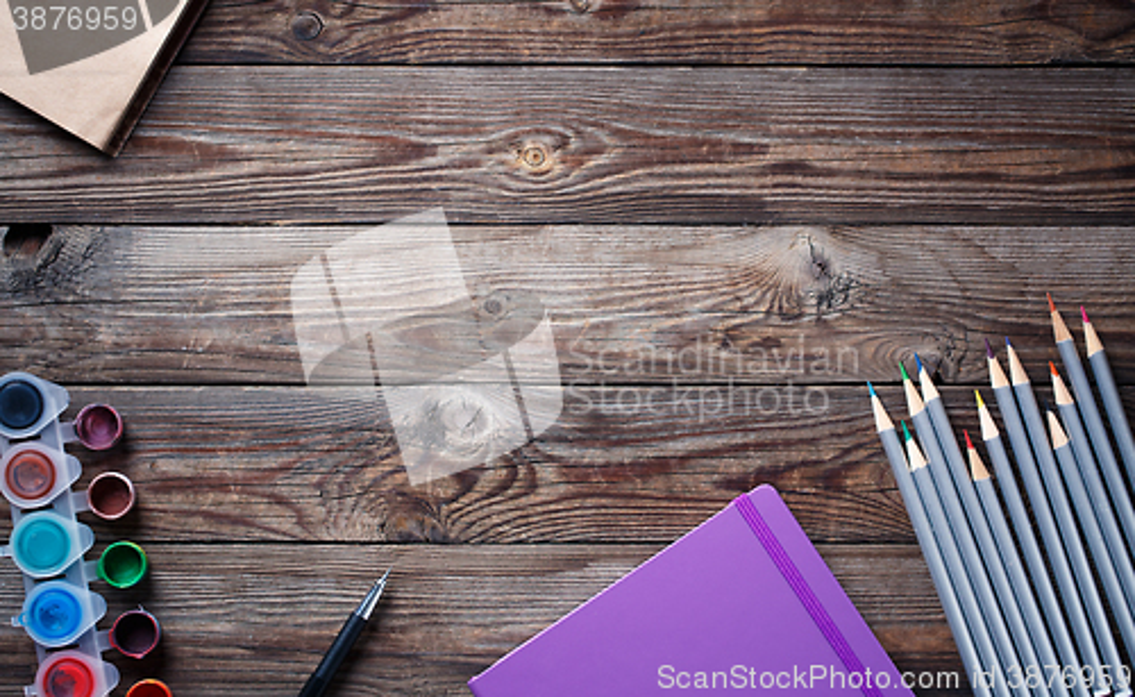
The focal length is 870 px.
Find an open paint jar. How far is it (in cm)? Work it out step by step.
Pixel: (60, 614)
Edges: (17, 620), (105, 602)
Size in pixels = √((105 − 17)² + (620 − 602)²) = 90 px
Physical size ≈ 3.1 cm
Depth = focal length × physical size ÷ size in pixels = 870 × 3.1 ÷ 90 = 30.0 cm
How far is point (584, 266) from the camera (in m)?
0.32
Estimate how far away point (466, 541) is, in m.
0.31
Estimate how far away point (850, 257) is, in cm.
31.7
